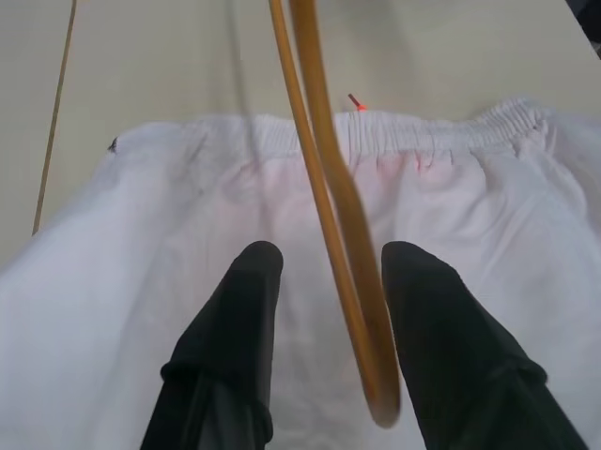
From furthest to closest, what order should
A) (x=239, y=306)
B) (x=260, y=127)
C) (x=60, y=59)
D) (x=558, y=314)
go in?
(x=60, y=59)
(x=260, y=127)
(x=558, y=314)
(x=239, y=306)

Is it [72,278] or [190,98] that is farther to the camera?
[190,98]

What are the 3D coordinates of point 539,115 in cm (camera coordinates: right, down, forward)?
(14.5, -6.8, 22.2)

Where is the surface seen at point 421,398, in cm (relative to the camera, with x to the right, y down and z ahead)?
(2.4, 3.4, 7.3)

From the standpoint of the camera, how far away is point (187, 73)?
0.919 ft

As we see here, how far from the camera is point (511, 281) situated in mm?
176

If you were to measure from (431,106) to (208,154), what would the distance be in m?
0.15

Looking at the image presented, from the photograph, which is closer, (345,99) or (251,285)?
(251,285)

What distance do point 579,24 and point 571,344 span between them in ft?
0.76

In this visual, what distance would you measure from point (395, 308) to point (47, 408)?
0.18 metres

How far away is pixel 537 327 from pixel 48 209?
0.29 metres

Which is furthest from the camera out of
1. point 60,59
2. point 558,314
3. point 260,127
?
point 60,59

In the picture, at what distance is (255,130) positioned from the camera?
0.24 metres

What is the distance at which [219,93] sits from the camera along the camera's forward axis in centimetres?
26.8

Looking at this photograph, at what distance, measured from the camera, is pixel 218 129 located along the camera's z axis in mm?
241

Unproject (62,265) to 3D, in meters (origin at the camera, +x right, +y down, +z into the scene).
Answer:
(-0.126, 0.021, 0.195)

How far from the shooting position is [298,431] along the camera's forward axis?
15.7cm

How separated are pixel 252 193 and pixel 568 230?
0.550 feet

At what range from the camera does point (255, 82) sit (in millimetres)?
268

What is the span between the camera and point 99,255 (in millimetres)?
196

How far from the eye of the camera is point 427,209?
0.633 ft

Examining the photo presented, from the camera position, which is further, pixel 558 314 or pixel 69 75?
pixel 69 75
